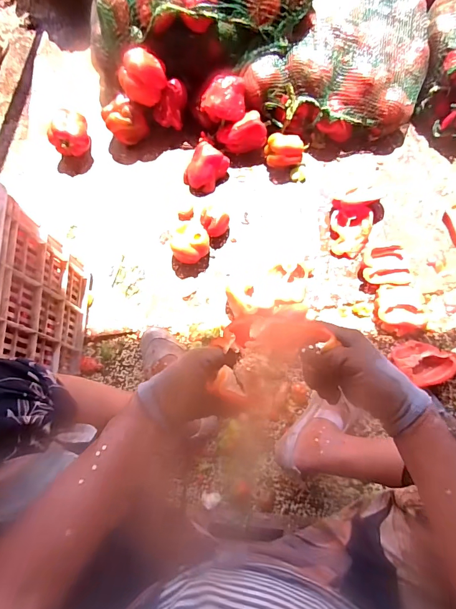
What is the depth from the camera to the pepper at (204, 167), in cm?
89.4
